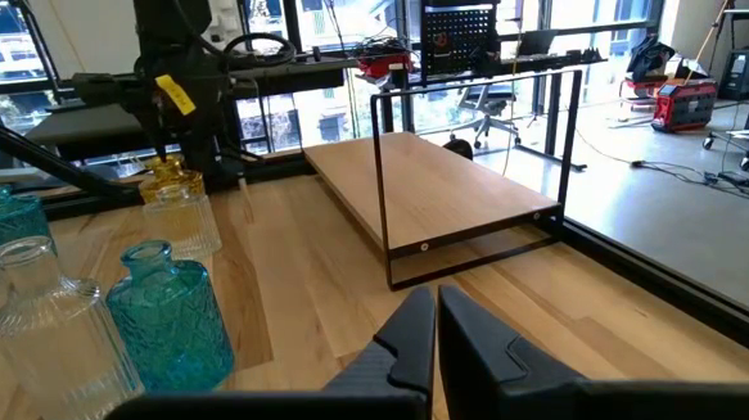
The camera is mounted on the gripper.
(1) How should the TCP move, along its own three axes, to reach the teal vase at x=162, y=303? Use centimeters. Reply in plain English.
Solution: In the end effector's own frame, reaching the teal vase at x=162, y=303 takes a move of 15.9 centimeters to the left, 7.9 centimeters down and 13.4 centimeters forward.
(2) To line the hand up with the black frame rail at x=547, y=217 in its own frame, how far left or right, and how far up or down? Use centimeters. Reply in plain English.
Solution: To center the black frame rail at x=547, y=217 on the tool axis, the gripper moves 15.9 centimeters to the right and 9.3 centimeters down.
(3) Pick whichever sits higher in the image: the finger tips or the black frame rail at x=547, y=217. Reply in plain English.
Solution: In the image, the black frame rail at x=547, y=217 appears higher than the finger tips.
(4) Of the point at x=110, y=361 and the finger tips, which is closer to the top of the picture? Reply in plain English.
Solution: The finger tips are nearer the top of the picture than the point at x=110, y=361.
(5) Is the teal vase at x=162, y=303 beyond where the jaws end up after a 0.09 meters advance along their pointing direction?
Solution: yes
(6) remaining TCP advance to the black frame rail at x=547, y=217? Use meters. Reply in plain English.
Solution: Measured along the approach axis, the fingertips are short of the black frame rail at x=547, y=217 by 0.346 meters.
